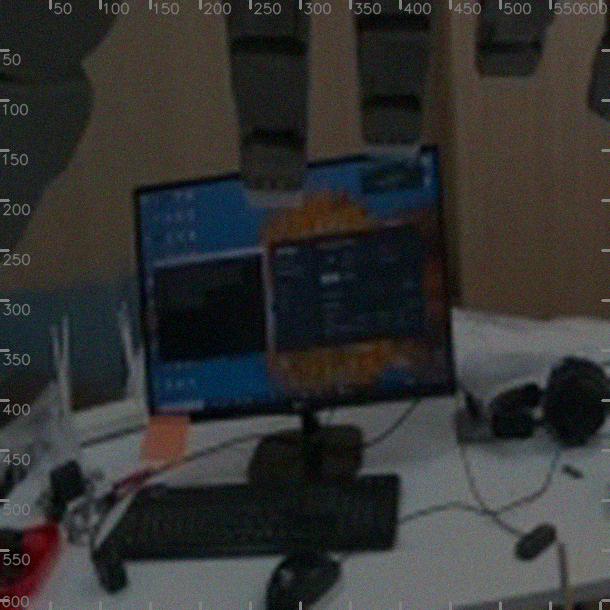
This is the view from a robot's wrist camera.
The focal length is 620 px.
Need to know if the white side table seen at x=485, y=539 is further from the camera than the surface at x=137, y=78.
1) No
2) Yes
1
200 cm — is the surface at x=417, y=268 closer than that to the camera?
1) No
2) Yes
2
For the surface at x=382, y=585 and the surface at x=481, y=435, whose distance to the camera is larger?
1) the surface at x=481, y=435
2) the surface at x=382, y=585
1
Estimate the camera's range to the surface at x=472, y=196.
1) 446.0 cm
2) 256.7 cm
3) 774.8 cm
2
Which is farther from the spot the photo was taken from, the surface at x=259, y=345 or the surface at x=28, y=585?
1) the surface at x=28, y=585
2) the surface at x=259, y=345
2
